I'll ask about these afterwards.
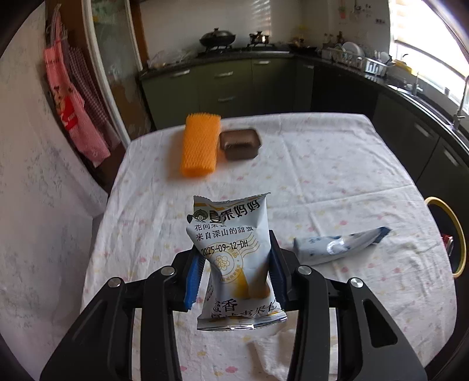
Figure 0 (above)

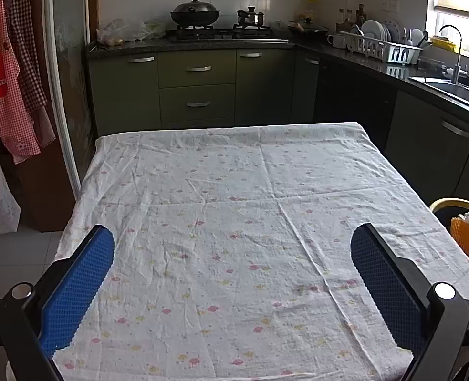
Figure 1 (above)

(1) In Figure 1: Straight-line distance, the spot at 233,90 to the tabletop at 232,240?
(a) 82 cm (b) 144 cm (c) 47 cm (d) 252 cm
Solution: (b) 144 cm
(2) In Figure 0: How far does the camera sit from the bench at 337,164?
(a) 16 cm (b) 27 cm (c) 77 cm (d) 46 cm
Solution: (b) 27 cm
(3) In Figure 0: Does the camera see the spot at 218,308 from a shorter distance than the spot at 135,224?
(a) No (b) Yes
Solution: (b) Yes
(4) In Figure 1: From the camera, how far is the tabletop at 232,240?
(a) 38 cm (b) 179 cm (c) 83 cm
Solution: (a) 38 cm
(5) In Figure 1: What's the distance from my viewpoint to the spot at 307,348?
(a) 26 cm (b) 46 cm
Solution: (a) 26 cm
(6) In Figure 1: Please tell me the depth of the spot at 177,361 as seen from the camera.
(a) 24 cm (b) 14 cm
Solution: (a) 24 cm
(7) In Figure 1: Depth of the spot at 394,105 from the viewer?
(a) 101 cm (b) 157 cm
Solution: (a) 101 cm
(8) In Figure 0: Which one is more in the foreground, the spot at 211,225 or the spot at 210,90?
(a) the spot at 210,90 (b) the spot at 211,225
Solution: (b) the spot at 211,225
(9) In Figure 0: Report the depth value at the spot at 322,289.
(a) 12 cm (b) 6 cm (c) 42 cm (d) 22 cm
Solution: (b) 6 cm
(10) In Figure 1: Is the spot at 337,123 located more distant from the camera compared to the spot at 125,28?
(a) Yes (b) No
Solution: (b) No
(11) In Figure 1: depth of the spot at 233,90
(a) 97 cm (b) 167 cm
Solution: (b) 167 cm
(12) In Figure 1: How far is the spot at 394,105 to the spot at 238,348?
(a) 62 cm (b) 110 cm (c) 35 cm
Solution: (b) 110 cm
